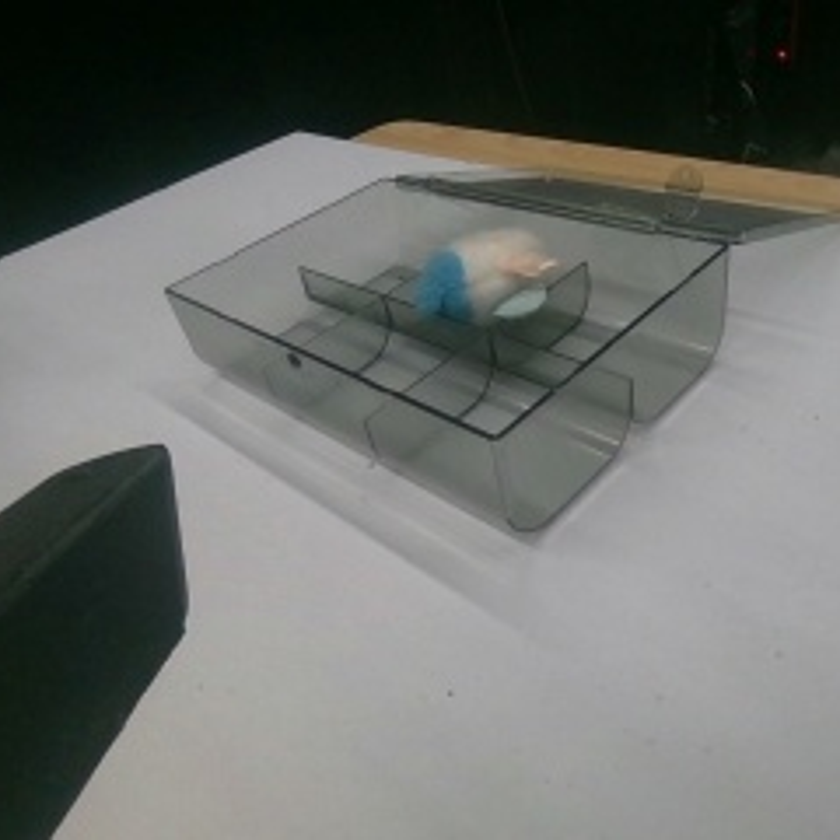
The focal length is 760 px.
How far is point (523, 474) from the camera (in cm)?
20.9
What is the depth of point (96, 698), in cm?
6.8
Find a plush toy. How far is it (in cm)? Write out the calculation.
Location: (491, 264)
Edge pixels: (418, 293), (554, 259)
Apparent span = √((554 - 418)² + (293 - 259)²) = 140 px
True span ≈ 5.3 cm
Distance from the camera = focal length · true span / apparent span = 760 · 5.3 / 140 = 28.8 cm
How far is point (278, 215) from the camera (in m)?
0.49
